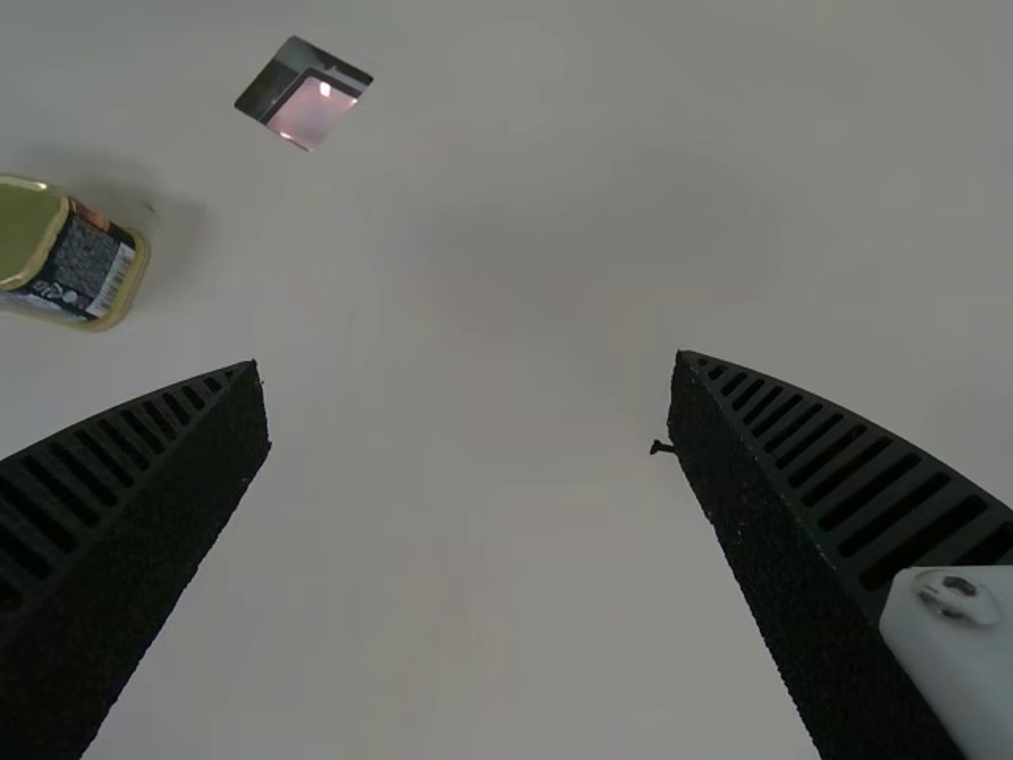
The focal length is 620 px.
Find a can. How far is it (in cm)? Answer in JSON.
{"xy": [72, 265], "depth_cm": 27.2}
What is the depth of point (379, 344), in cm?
27.5
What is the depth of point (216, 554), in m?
0.263
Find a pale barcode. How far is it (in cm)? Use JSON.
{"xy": [117, 273], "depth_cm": 29.8}
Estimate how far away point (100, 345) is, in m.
0.302
